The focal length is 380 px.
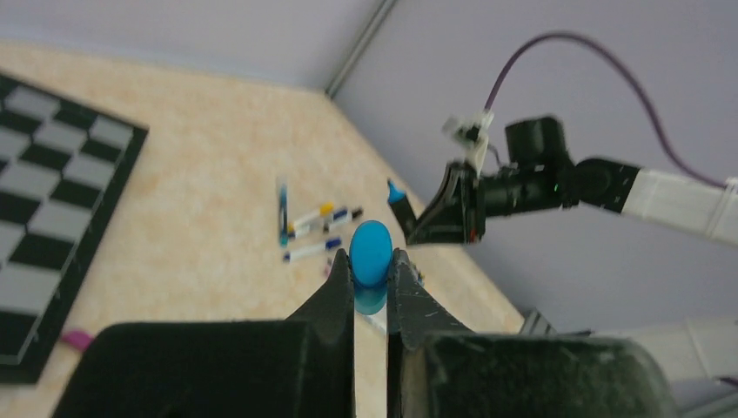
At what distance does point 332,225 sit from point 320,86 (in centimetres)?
51.4

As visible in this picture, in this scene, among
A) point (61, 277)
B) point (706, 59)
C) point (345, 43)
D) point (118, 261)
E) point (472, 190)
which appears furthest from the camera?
point (345, 43)

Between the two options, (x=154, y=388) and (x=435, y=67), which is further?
(x=435, y=67)

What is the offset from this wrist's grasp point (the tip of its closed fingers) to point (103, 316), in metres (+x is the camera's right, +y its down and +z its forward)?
(-0.230, 0.072, 0.167)

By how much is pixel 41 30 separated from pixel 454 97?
2.302 ft

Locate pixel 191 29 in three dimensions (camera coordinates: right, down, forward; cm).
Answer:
(-30.6, -30.0, 62.2)

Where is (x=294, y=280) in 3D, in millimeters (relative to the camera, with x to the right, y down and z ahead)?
(-100, 89, 469)

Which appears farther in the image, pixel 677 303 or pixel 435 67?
pixel 435 67

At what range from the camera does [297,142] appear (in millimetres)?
704

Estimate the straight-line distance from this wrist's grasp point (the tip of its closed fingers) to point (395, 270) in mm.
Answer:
32

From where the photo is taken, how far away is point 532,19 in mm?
721

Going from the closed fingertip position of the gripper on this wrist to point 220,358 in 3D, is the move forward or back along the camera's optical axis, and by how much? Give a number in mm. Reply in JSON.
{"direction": "back", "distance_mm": 117}

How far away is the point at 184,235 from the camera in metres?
0.419

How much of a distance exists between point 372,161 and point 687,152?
22.56 inches

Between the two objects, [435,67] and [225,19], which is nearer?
[225,19]

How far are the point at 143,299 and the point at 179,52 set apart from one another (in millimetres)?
473

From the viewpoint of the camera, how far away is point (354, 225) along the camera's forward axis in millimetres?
627

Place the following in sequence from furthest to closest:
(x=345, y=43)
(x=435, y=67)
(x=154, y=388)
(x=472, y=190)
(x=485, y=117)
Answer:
(x=345, y=43)
(x=435, y=67)
(x=472, y=190)
(x=485, y=117)
(x=154, y=388)

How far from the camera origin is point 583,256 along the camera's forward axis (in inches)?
29.19

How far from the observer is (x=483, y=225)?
0.485 metres

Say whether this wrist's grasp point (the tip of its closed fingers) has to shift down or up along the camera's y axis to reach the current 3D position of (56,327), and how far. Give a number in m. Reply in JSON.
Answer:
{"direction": "down", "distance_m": 0.068}

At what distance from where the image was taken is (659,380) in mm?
32

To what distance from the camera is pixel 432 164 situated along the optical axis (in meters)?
0.886

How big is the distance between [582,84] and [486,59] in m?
0.193

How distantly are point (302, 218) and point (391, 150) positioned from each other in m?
0.429

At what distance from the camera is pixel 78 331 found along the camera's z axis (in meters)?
0.292

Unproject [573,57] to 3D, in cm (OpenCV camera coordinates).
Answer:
(37.0, -28.1, 69.4)
